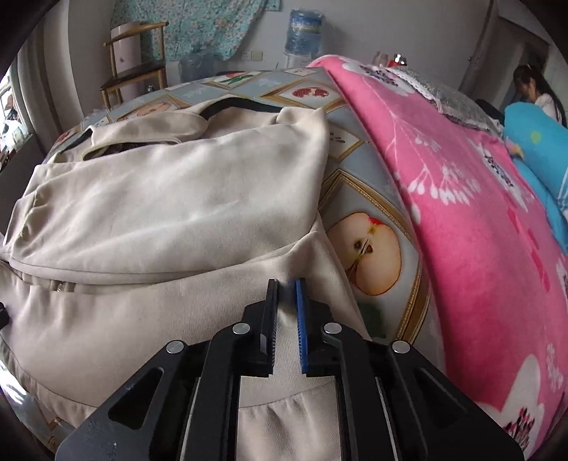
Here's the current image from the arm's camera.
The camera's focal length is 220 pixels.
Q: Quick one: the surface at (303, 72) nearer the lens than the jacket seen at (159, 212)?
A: No.
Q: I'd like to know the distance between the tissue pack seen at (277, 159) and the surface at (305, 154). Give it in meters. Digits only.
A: Not in view.
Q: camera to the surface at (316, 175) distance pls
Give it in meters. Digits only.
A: 0.178
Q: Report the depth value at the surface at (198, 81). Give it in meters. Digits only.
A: 0.398
